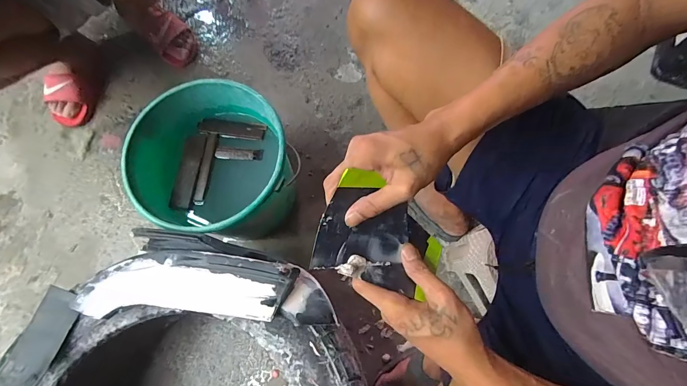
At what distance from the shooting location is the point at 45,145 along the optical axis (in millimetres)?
886

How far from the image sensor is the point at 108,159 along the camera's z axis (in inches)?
33.93

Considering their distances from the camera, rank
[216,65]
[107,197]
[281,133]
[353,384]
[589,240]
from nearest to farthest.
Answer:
[589,240]
[353,384]
[281,133]
[107,197]
[216,65]

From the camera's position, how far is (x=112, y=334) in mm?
535

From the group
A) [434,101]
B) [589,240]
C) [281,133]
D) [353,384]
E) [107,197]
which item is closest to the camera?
[589,240]

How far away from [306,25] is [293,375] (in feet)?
2.85

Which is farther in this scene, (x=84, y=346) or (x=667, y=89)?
(x=667, y=89)

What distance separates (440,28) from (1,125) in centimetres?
115.8

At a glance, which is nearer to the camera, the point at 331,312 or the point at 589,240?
the point at 589,240

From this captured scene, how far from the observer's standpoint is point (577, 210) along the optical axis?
34.4 centimetres

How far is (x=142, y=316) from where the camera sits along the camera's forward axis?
540 mm

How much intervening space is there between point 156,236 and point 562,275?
0.54 meters

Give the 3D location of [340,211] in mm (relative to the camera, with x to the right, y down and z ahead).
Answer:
(-3, 18, 321)

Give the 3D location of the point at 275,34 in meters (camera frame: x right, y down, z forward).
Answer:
(-0.193, -0.448, 0.949)

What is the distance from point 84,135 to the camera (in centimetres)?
88.7

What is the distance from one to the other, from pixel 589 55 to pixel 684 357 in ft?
0.84

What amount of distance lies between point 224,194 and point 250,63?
17.16 inches

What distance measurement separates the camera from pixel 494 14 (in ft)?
3.01

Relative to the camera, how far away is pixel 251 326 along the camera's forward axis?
0.53 metres

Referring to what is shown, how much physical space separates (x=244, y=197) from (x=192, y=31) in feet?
1.96

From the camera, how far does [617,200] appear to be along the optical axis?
0.30 m

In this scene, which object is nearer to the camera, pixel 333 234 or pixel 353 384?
pixel 333 234

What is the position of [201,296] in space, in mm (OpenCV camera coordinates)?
(-215, 156, 507)
